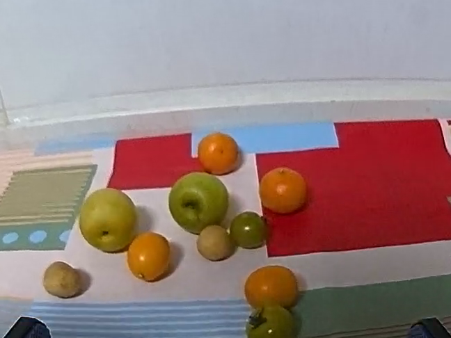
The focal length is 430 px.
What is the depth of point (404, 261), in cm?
31.0
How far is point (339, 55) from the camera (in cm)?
44.8
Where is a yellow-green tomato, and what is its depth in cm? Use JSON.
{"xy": [273, 327], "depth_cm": 24.6}
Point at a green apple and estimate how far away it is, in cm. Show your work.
Position in the image: (200, 195)
Endpoints: (171, 213), (225, 189)
Size in pixels = sqrt((225 - 171)^2 + (213 - 189)^2) = 59 px
Real size ≈ 4.7 cm
Depth = focal length * real size / size in pixels = 430 * 4.7 / 59 = 34.3 cm
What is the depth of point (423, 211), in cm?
35.6
